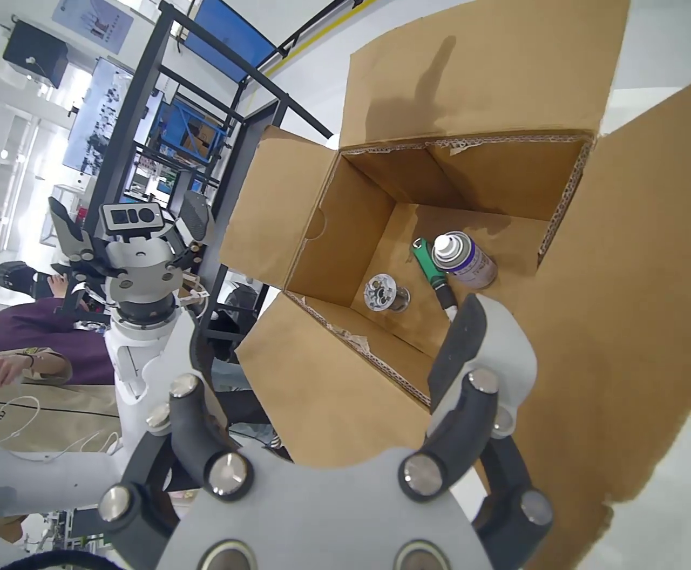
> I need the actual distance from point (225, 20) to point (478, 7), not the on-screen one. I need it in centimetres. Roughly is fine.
Approximately 317 centimetres.
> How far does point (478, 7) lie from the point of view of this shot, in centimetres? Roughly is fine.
Approximately 21 centimetres.
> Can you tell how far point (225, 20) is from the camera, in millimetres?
Approximately 2229 millimetres.
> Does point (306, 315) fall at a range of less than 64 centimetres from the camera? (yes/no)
Yes.
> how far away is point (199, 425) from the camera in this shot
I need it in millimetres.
Approximately 67 millimetres.
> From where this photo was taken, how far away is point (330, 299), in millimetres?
Approximately 463 millimetres.
